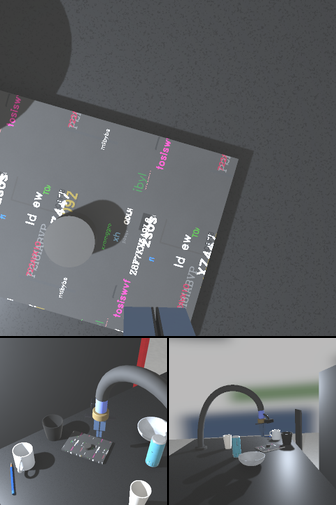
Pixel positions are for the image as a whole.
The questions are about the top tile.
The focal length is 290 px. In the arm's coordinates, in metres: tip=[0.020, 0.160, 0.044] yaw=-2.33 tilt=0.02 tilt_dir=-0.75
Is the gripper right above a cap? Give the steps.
Cap: pixel (70, 239)
Spot straight below the gripper: (142, 250)
Error right in the picture ≈ -0.042 m
Error up in the picture ≈ 0.010 m
Picture right, in the arm's axes = (cos(yaw), sin(yaw)) = (cos(-2.33), sin(-2.33)) = (-0.688, -0.725)
Picture up, in the arm's axes = (-sin(yaw), cos(yaw)) = (0.725, -0.688)
Move = error right × picture right + error up × picture up = -0.042 × (-0.688, -0.725) + 0.010 × (0.725, -0.688) = (0.036, 0.024) m
New position = tip + move = (0.020, 0.160) + (0.036, 0.024) = (0.056, 0.184) m
Distance to move = √(0.036² + 0.024²) = 0.043 m
Lined up (within 0.02 m)? 0.043 ≥ 0.02, so no
